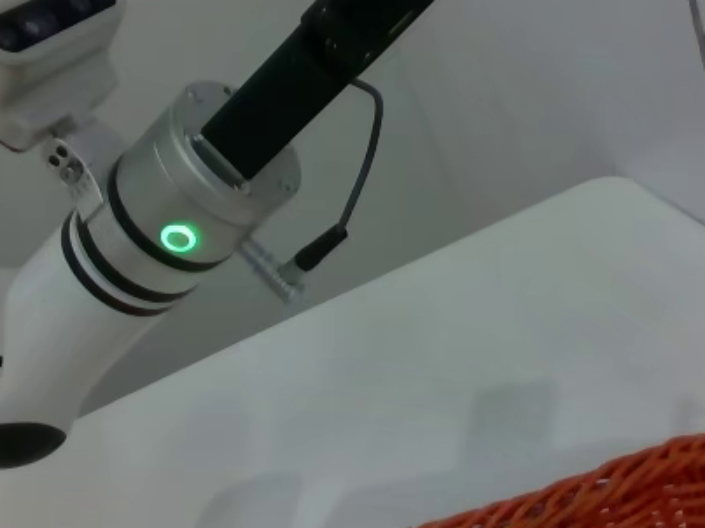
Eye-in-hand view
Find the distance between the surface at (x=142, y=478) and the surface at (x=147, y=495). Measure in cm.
1.9 cm
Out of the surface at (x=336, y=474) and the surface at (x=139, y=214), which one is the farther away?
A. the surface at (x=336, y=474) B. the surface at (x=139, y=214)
A
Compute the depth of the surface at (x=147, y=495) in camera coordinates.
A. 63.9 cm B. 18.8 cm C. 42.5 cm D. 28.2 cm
A
